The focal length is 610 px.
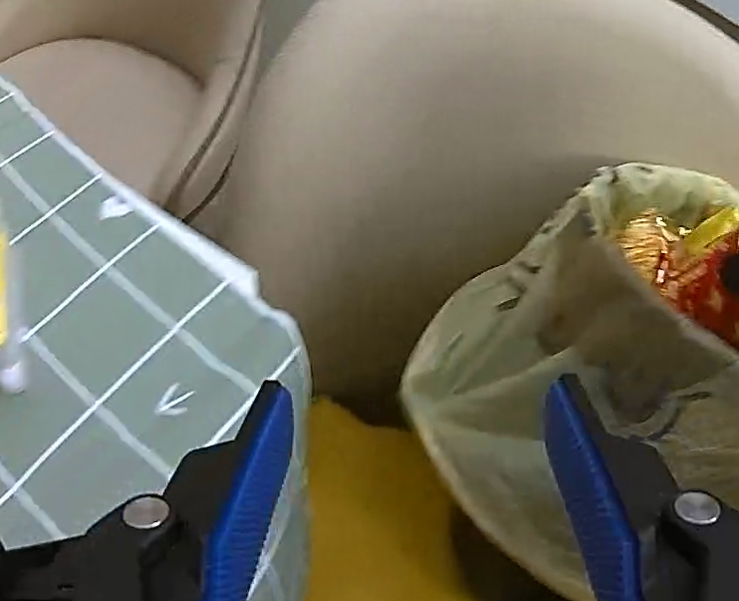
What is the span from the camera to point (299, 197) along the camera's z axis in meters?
0.33

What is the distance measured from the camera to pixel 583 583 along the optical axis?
0.28 metres

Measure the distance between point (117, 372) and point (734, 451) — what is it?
26.3cm

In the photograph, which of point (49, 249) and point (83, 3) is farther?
point (83, 3)

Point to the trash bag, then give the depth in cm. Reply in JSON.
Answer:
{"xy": [513, 359], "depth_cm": 30.3}

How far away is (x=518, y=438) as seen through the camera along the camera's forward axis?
0.968ft

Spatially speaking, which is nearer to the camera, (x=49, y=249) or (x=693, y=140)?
(x=49, y=249)

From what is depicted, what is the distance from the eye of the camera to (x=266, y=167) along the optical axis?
320 mm

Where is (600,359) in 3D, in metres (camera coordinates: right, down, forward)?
(0.101, 0.027, 0.257)

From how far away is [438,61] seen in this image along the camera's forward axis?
310mm

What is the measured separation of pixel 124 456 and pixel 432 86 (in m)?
0.24

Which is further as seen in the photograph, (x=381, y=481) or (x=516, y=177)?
(x=381, y=481)

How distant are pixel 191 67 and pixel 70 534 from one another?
0.78 metres

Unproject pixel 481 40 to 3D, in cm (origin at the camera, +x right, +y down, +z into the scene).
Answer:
(6.0, -14.1, 30.9)

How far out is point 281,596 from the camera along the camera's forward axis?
233mm

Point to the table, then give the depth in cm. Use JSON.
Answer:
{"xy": [104, 310], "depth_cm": 25.7}

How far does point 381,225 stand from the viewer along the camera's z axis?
1.182 ft

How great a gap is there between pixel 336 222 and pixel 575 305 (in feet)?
0.47

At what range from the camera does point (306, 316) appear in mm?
389

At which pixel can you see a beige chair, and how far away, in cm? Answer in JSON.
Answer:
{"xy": [502, 91], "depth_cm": 32.8}
